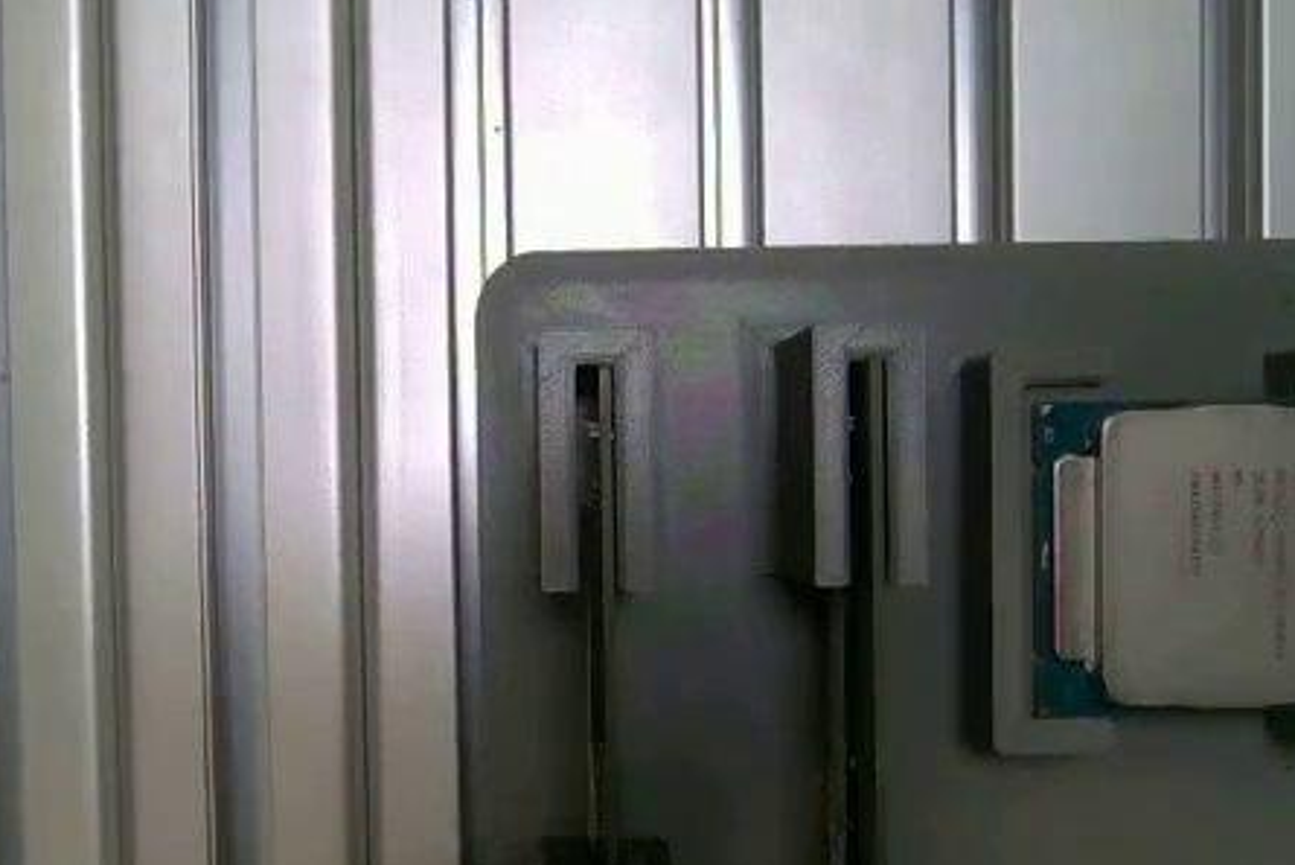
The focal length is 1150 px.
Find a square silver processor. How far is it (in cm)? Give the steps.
Position in the image: (1235, 554)
Endpoints: (1232, 406), (1232, 706)
Apparent span = 706 - 406 = 300 px
Real span ≈ 4.3 cm
Depth = focal length × real span / apparent span = 1150 × 4.3 / 300 = 16.5 cm
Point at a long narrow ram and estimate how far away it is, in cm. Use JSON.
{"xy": [600, 659], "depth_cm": 17.1}
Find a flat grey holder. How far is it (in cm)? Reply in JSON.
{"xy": [723, 682], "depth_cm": 17.5}
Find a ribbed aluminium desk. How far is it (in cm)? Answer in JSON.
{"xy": [24, 543], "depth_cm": 18.2}
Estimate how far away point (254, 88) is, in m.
0.181
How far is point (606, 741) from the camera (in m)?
0.173
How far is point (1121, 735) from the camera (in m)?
0.175
